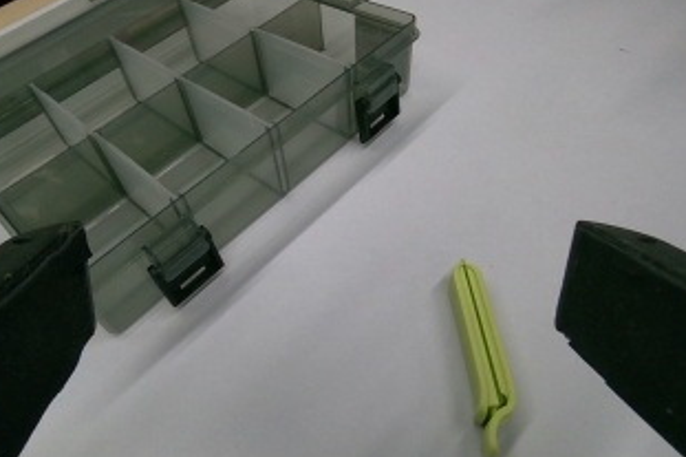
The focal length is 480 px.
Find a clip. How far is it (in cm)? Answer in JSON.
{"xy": [486, 354], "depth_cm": 15.4}
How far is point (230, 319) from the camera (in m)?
0.184
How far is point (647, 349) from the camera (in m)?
0.075
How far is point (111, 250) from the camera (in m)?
0.159
